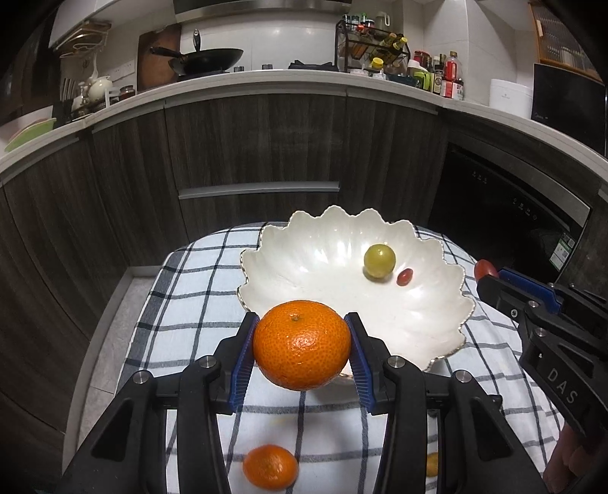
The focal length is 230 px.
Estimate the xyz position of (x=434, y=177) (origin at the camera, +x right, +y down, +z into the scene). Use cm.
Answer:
(52.3, -31.9, 77.1)

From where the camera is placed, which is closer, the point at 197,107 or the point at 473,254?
the point at 197,107

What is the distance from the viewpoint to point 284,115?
625mm

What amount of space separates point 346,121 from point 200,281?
0.65m

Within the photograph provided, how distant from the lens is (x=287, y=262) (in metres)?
0.33

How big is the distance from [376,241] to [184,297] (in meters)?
0.30

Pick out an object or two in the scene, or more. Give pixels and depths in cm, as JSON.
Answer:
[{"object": "white scalloped bowl", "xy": [304, 274], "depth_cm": 33.7}, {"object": "checked cloth", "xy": [182, 304], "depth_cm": 28.7}]

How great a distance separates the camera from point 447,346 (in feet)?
0.62

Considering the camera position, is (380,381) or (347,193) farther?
(347,193)

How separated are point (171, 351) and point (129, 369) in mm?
62

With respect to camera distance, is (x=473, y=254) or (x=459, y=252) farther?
(x=473, y=254)

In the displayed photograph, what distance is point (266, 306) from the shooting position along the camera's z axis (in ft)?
0.85

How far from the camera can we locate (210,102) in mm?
564

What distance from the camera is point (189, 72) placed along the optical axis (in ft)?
2.09

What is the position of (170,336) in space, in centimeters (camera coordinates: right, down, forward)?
(-16.2, 9.6, 24.6)

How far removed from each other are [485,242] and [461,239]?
0.398ft

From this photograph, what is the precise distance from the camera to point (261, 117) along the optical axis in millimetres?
622

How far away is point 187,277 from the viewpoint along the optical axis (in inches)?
12.91
